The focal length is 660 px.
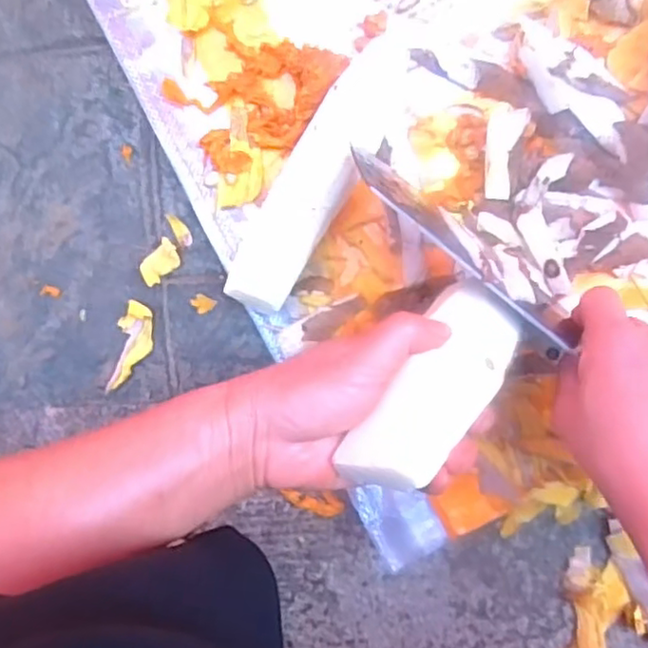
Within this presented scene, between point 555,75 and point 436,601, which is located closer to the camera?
point 555,75

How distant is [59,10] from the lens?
44.9cm

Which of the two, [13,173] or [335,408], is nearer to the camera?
[335,408]

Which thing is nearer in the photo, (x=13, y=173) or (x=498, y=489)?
(x=498, y=489)

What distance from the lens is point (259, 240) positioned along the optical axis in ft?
1.35

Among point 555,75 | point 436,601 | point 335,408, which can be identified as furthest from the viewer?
point 436,601

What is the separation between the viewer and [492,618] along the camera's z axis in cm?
44.1

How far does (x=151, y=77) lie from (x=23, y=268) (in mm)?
163

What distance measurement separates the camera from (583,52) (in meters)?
0.39

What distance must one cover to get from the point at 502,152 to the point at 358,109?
0.09m

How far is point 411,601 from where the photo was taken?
17.67 inches

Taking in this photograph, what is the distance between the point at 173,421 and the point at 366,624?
0.801 feet

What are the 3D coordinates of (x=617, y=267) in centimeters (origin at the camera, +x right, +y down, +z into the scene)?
(17.8, -3.4, 40.0)

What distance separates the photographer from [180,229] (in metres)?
0.45

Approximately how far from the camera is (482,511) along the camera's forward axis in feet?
1.32

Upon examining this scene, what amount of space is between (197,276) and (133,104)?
124 mm

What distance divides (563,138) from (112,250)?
0.997ft

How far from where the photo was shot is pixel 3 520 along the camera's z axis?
254 millimetres

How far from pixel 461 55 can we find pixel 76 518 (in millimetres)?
336

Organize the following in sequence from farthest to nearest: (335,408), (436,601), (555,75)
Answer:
(436,601), (555,75), (335,408)

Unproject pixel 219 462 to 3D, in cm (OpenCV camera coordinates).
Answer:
(-4.8, 6.3, 30.2)

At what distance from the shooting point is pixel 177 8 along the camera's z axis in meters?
0.43

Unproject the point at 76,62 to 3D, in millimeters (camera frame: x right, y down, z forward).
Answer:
(-169, -179, 451)
